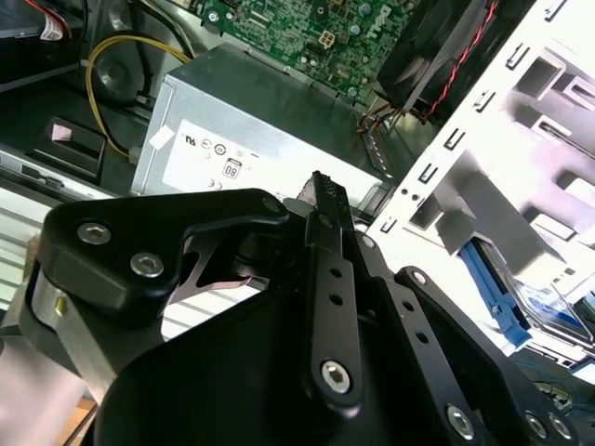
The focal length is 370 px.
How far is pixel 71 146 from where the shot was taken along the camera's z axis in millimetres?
215

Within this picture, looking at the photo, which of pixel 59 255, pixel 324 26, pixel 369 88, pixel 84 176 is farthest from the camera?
pixel 369 88

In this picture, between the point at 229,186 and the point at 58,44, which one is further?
the point at 58,44

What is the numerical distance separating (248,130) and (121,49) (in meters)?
0.202

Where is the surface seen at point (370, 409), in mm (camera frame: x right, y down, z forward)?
(14, 35, 68)

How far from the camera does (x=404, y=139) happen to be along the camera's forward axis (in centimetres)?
26.6

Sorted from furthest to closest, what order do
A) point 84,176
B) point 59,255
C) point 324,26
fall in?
1. point 324,26
2. point 84,176
3. point 59,255

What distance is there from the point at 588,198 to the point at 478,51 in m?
0.293

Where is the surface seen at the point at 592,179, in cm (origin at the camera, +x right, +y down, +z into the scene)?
(30.2, -4.2, 37.0)

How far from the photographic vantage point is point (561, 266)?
258mm

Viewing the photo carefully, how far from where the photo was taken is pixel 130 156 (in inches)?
10.92

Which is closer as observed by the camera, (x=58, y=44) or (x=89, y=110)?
(x=58, y=44)

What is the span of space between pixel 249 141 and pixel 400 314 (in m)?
0.146

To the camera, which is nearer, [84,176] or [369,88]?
[84,176]

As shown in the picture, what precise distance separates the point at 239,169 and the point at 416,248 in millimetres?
287

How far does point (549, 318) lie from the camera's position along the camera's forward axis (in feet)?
0.988

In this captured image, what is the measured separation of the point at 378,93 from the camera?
0.966 ft

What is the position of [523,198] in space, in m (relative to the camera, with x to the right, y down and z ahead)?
(0.240, -0.024, 0.385)

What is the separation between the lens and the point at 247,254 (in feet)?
0.355

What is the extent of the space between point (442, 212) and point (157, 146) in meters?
0.265

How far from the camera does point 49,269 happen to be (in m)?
0.072

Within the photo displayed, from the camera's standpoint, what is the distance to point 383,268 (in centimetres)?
11.2

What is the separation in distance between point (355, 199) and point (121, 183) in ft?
0.492
